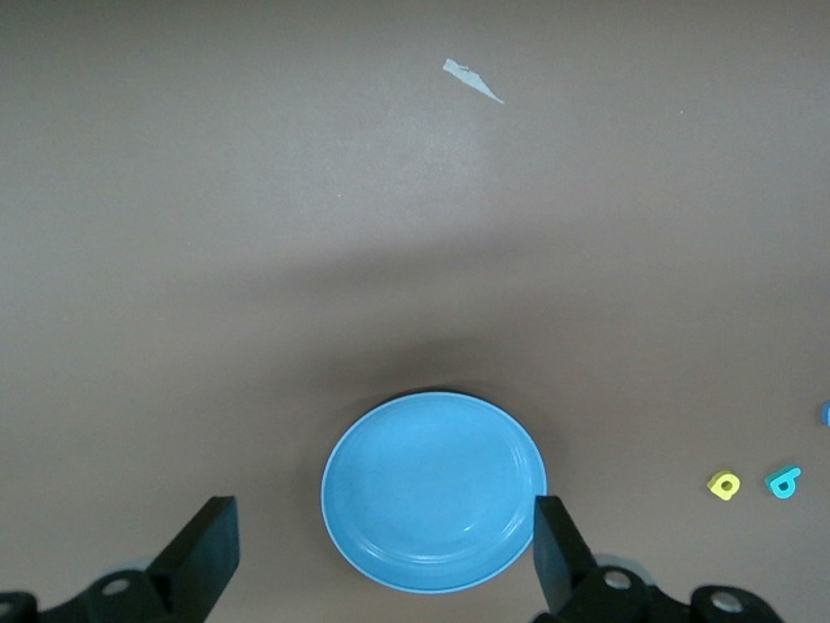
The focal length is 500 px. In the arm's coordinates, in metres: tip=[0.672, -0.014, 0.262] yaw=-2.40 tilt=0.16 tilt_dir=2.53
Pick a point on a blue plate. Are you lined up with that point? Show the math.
Blue plate: at (435, 491)
Spot straight below the gripper: (394, 312)
Offset right in the picture ≈ 0.031 m
Offset up in the picture ≈ -0.166 m
Picture right, in the arm's axes = (cos(yaw), sin(yaw)) = (cos(-2.40), sin(-2.40)) = (-0.737, -0.675)
Picture up, in the arm's axes = (-sin(yaw), cos(yaw)) = (0.675, -0.737)
Move = offset right * picture right + offset up * picture up = 0.031 * (-0.737, -0.675) + (-0.166) * (0.675, -0.737) = (-0.135, 0.101) m
Target = tip + move = (0.672, -0.014) + (-0.135, 0.101) = (0.537, 0.087) m
Length of the move = sqrt((-0.135)^2 + 0.101^2) = 0.169 m
Lined up (within 0.02 m)? 0.169 >= 0.02, so no
